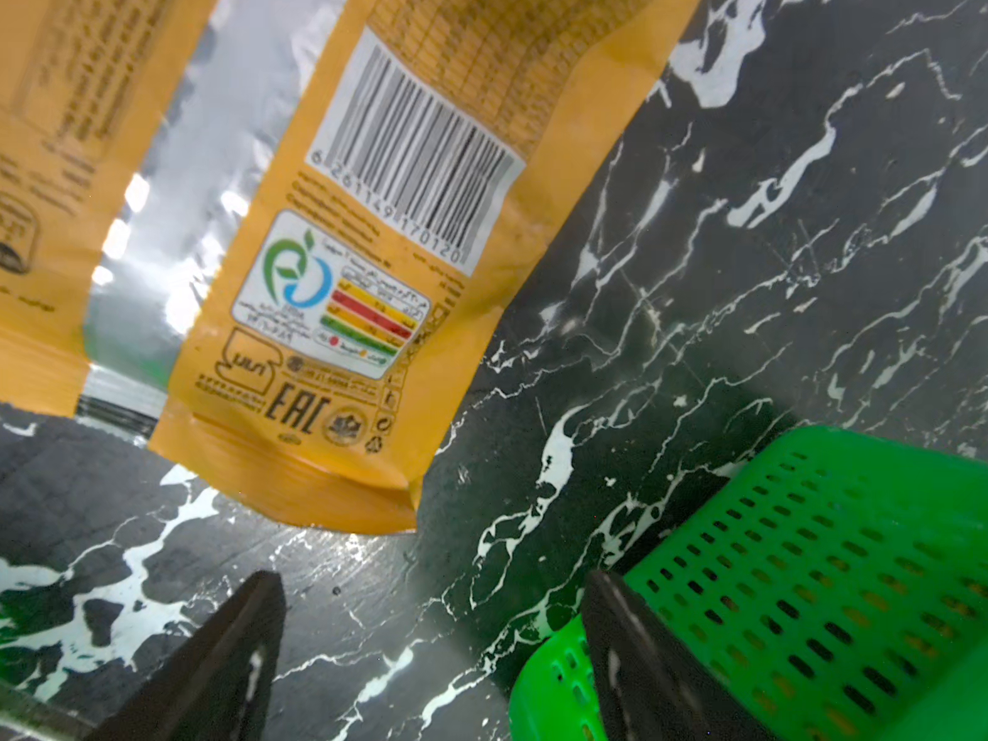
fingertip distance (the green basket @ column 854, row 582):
0.135 m.
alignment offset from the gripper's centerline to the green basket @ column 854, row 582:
Right 0.130 m, down 0.030 m.
